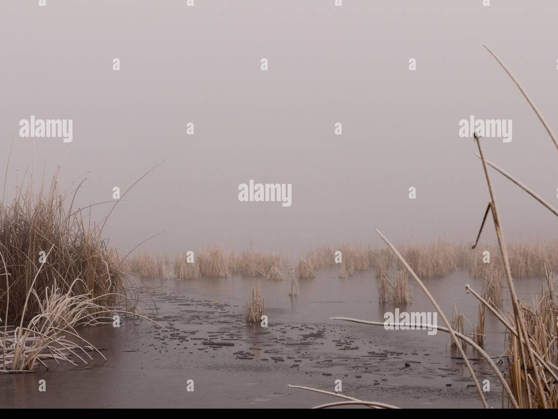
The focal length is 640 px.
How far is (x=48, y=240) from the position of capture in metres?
6.93

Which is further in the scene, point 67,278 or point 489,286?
point 489,286

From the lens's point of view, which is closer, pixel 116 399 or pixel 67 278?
pixel 116 399

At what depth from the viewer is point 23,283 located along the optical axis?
6882 mm

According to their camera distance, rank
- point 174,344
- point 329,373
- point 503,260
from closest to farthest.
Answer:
point 503,260
point 329,373
point 174,344

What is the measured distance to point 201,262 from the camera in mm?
14710

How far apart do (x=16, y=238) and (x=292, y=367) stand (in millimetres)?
3614

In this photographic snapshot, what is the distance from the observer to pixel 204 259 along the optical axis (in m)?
14.7

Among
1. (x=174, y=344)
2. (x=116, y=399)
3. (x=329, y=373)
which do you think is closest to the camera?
(x=116, y=399)

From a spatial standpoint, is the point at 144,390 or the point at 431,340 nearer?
the point at 144,390

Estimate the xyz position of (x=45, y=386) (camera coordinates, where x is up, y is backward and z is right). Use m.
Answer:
(-1.23, -4.45, -1.63)

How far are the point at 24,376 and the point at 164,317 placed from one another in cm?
326

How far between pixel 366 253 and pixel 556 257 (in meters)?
4.61

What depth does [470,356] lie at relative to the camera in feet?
18.9

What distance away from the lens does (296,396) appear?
14.2 ft

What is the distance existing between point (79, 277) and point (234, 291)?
4.50 metres

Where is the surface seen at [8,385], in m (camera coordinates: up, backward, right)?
(-1.24, -4.49, -1.91)

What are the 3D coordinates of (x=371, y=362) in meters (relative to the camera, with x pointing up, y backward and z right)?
(-1.29, -5.43, 0.78)

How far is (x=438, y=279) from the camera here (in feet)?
42.2

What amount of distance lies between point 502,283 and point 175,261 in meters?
7.20

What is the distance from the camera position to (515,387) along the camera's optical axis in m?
2.27

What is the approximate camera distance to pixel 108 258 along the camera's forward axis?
24.7 ft

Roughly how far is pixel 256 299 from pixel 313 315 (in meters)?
1.03
